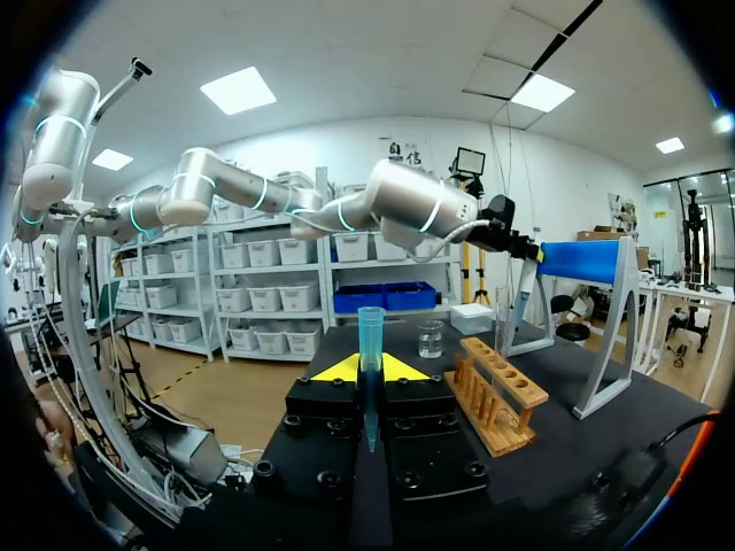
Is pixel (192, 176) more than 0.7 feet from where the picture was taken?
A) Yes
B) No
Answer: A)
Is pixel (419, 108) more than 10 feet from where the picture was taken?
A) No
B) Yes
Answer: A)
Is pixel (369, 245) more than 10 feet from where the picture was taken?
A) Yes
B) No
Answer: B)
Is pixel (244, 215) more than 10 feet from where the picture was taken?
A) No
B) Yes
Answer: A)
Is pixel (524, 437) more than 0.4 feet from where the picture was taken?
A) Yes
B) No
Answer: A)
